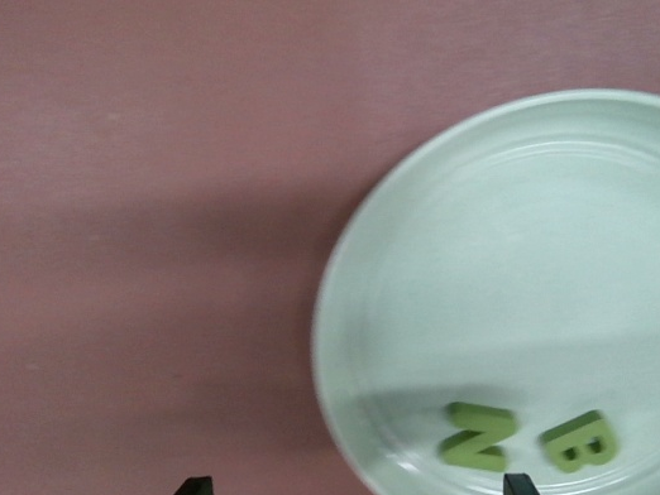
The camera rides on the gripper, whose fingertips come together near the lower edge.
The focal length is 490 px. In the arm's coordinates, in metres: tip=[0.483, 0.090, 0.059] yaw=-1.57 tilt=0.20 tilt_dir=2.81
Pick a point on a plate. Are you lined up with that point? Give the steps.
Plate: at (555, 297)
Where the gripper would land: (373, 402)
Gap right in the picture ≈ 0.078 m
Gap up in the picture ≈ 0.046 m
Picture right, in the arm's axes = (cos(yaw), sin(yaw)) = (cos(-1.57), sin(-1.57)) = (0.001, -1.000)
Picture up, in the arm's axes = (-sin(yaw), cos(yaw)) = (1.000, 0.001)
Move = gap right * picture right + gap up * picture up = 0.078 * (0.001, -1.000) + 0.046 * (1.000, 0.001) = (0.046, -0.078) m
New position = tip + move = (0.483, 0.090) + (0.046, -0.078) = (0.529, 0.012) m
Distance to move = sqrt(0.046^2 + (-0.078)^2) = 0.091 m
Lined up (within 0.02 m)? 0.091 >= 0.02, so no
